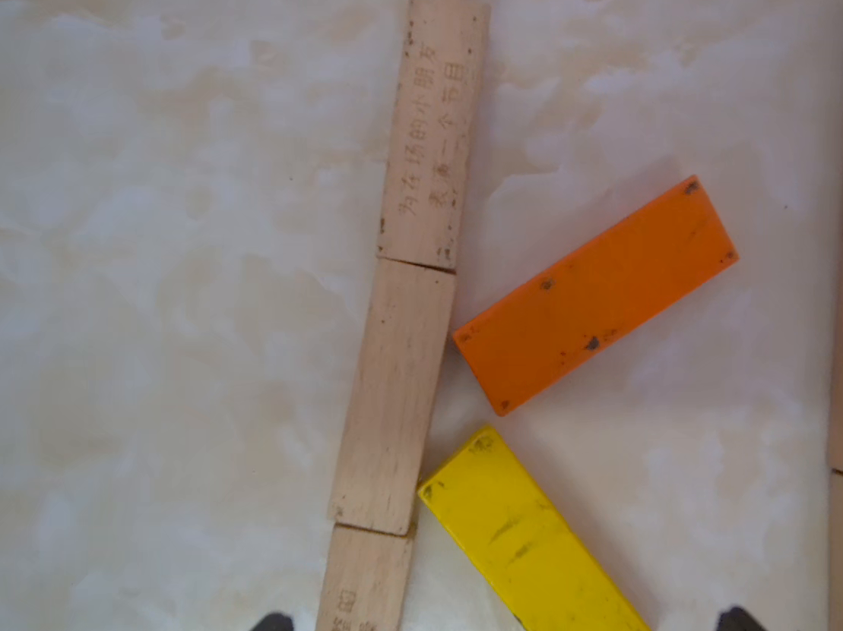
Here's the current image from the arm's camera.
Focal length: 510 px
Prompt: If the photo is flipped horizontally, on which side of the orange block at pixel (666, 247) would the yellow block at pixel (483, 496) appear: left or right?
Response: Right.

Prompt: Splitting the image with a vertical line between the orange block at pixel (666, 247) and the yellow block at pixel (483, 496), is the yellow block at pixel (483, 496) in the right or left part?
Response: Left.

